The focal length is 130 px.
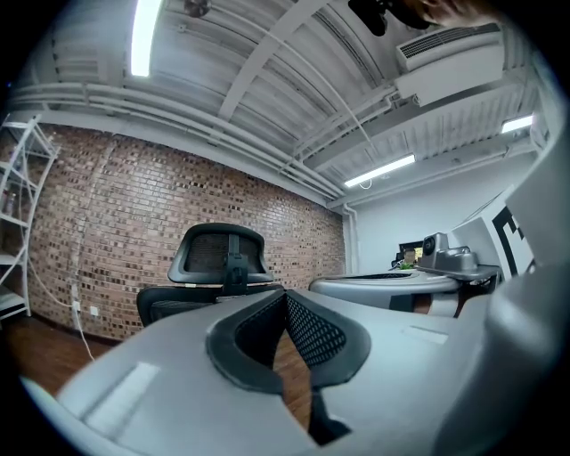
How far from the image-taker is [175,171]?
4.248 feet

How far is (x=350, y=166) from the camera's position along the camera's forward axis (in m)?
2.546

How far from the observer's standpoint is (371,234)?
9.467 ft

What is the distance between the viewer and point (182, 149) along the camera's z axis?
1.349 meters

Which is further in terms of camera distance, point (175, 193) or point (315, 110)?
point (315, 110)

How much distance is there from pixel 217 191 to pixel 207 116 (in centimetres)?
92.1

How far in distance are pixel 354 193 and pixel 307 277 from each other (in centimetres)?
214.4

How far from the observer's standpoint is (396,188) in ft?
7.451

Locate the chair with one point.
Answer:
(218, 258)

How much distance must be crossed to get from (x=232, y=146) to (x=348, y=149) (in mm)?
1729

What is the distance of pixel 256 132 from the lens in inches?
71.88

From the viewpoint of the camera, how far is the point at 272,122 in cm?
167.1

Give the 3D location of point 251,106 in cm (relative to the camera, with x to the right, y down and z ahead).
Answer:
(-43.8, -160.3, 139.9)

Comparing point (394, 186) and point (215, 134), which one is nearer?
point (215, 134)

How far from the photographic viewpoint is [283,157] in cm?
185.0

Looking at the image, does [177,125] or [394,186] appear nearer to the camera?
[177,125]

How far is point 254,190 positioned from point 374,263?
2984 millimetres

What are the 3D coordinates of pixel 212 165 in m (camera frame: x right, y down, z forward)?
(-0.992, -0.852, 1.622)
